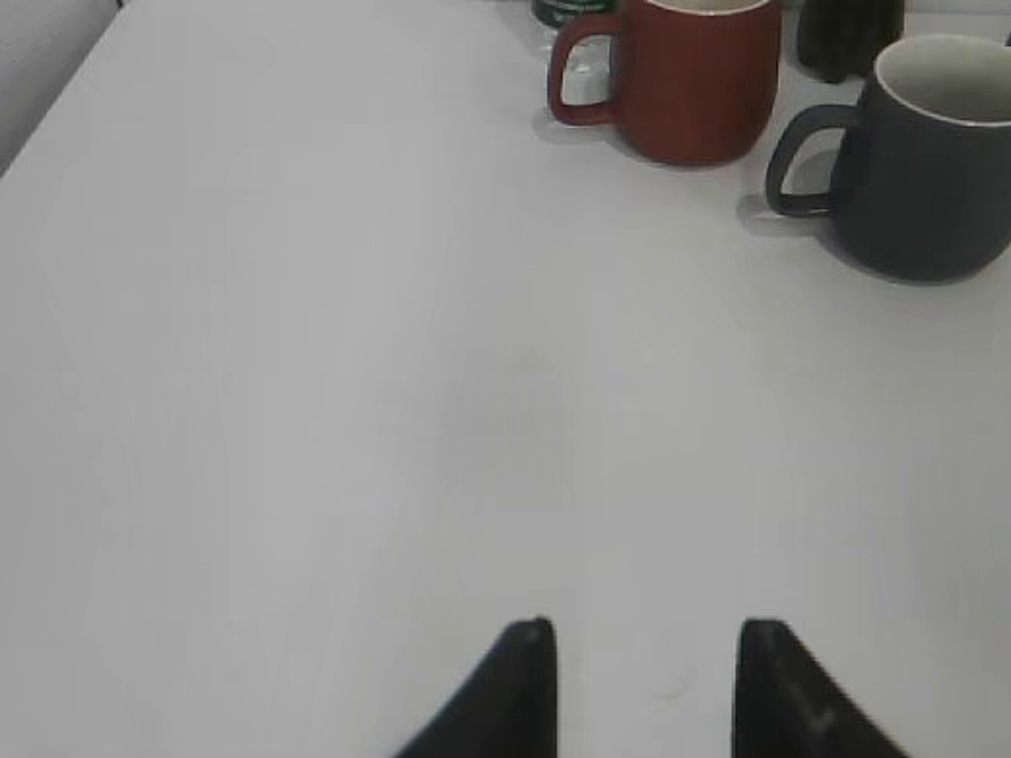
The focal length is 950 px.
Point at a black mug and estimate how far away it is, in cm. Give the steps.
Position in the image: (924, 202)
Opposite edges: (860, 260), (972, 36)
Apparent size = sqrt((972 - 860)^2 + (260 - 36)^2) = 250 px
Real size ≈ 11.2 cm
Distance from the camera = focal length * real size / apparent size = 950 * 11.2 / 250 = 42.6 cm
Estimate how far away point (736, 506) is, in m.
0.357
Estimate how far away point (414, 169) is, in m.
0.497
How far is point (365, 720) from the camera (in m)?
0.298
